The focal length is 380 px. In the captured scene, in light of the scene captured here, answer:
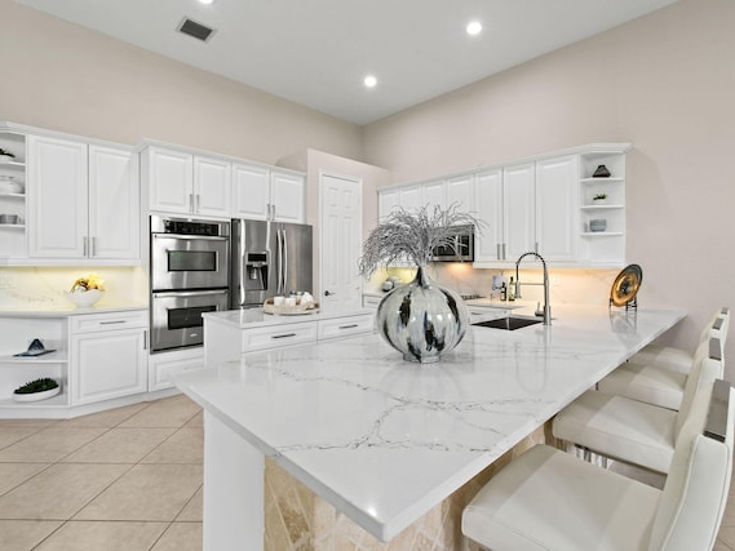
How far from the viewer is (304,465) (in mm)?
656

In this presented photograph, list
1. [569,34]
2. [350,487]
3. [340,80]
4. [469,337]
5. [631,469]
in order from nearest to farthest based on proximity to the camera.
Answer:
[350,487], [469,337], [631,469], [569,34], [340,80]

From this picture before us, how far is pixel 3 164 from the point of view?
311cm

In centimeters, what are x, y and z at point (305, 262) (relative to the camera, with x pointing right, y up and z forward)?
(-74, 15, 458)

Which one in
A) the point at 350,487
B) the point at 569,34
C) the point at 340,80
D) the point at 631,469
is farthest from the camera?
the point at 340,80

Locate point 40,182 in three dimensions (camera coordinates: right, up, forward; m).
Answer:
(-2.75, 0.78, 3.22)

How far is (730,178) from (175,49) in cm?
525

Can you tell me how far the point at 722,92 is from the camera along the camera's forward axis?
9.97ft

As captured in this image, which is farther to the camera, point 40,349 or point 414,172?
point 414,172

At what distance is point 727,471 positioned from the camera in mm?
619

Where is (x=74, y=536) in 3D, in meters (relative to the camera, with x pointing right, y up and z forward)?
(-1.34, -1.20, 1.75)

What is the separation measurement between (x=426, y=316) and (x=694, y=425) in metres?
0.71

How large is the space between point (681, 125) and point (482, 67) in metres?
2.07

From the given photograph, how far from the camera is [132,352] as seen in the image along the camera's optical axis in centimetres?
345

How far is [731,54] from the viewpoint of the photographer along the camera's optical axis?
9.84ft

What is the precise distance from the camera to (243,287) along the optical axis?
403 centimetres

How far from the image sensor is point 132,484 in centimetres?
217

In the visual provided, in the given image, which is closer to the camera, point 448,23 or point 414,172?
point 448,23

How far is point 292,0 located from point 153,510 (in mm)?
3838

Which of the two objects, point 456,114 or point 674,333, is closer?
point 674,333

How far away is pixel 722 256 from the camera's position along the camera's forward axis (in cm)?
304

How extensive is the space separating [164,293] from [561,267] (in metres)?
3.75

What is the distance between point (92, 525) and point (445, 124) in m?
5.09
